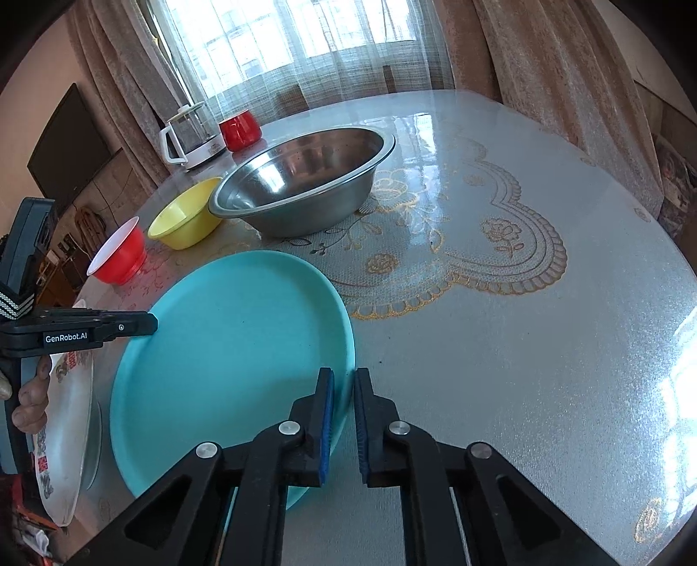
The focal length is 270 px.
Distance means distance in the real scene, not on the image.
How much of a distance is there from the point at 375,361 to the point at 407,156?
25.8 cm

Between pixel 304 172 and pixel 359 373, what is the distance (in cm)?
23.3

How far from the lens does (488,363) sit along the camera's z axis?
0.391 ft

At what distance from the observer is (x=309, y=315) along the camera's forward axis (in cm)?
16.0

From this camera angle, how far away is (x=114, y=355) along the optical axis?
0.204 metres

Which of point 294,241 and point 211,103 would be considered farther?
point 211,103

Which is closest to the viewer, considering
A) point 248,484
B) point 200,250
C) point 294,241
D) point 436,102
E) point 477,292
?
point 248,484

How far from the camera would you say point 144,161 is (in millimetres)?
891

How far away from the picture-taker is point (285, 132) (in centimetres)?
51.2

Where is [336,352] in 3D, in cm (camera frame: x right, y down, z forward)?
(-0.3, 2.5, 13.7)

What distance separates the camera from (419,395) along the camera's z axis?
120mm

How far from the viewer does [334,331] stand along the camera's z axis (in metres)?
0.144

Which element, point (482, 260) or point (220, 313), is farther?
point (220, 313)

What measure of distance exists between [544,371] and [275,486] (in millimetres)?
132

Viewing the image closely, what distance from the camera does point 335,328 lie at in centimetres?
14.5

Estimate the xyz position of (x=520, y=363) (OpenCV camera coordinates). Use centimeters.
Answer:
(9.1, 3.0, 11.4)

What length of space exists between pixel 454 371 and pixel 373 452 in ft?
0.234
